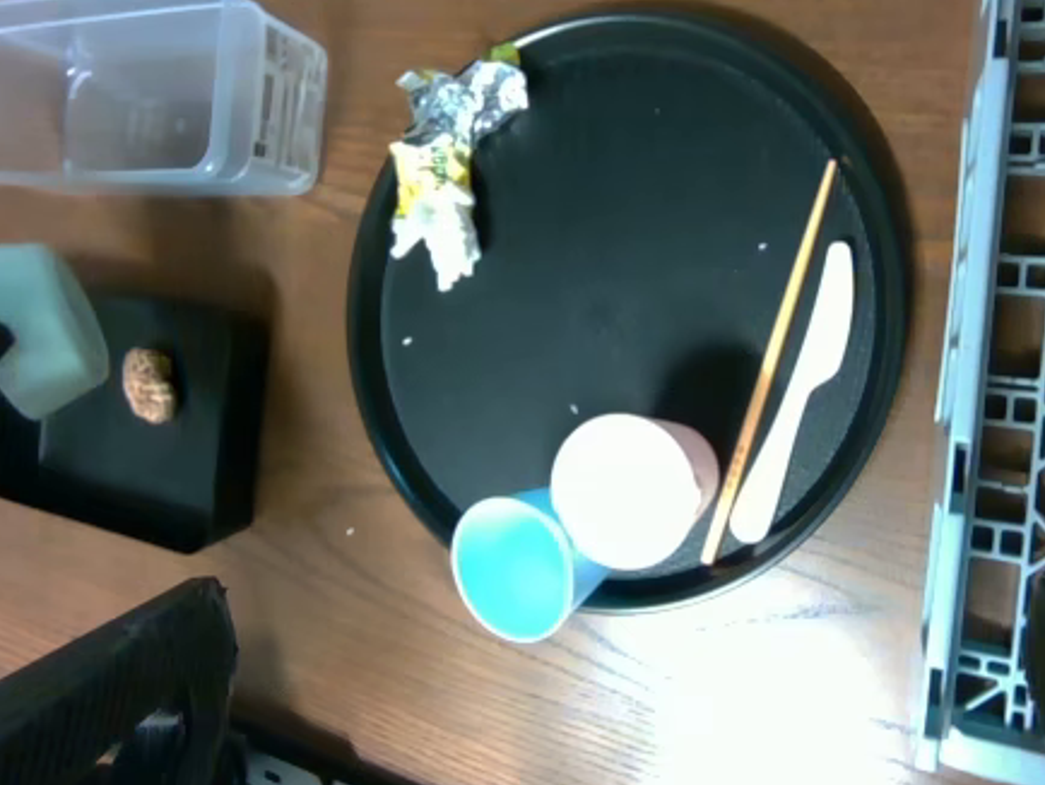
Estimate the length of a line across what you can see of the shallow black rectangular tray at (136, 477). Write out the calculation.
Actual size ~ 18.9 cm
Opposite edges: (111, 530), (136, 298)
Apparent size = sqrt((136 - 111)**2 + (530 - 298)**2) = 233 px
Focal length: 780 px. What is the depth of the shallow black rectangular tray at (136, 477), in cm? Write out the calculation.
Distance = focal length * actual size / apparent size = 780 * 18.9 / 233 = 63.3 cm
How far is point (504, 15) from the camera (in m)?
0.518
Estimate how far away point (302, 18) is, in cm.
58.0
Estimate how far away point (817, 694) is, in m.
0.441
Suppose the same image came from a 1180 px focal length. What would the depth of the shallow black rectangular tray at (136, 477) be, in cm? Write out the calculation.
Distance = focal length * actual size / apparent size = 1180 * 18.9 / 233 = 95.7 cm
